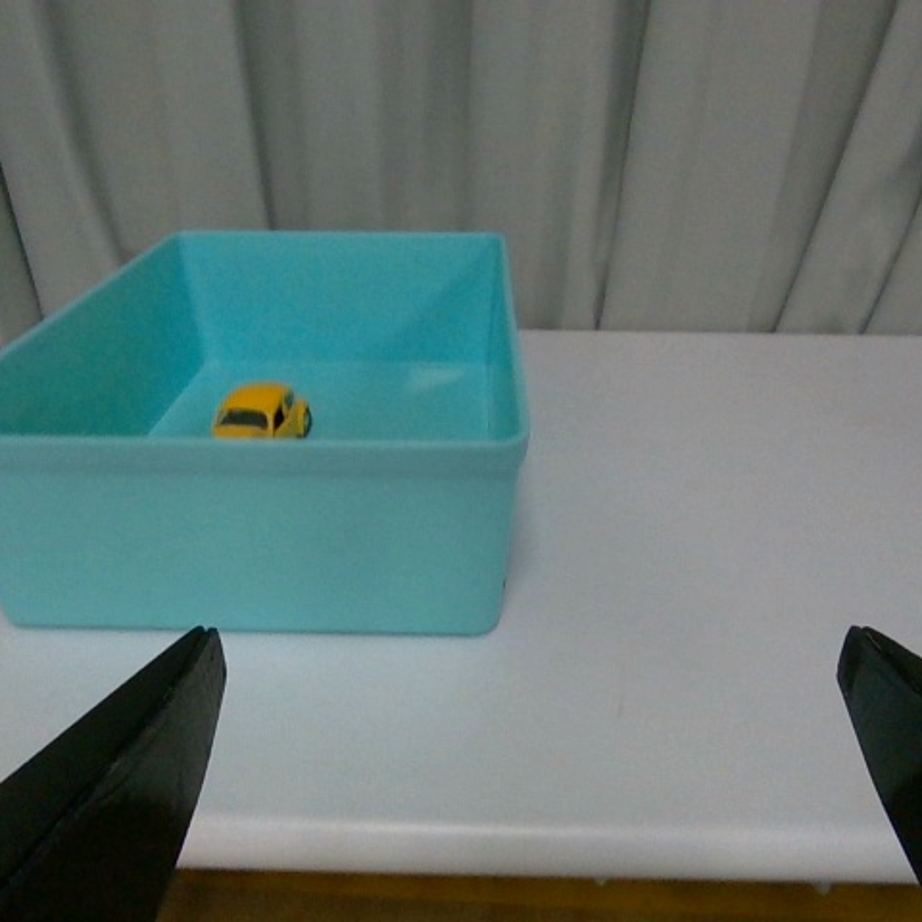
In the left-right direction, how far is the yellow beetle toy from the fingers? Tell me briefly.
It's 4.9 inches to the left.
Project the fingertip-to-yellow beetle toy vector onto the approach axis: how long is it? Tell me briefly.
Around 13.8 inches forward.
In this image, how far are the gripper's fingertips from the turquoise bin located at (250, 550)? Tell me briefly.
It measures 9.5 inches.
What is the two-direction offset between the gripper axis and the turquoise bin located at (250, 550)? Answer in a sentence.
Move the gripper 3.7 inches to the left and 4.8 inches down.
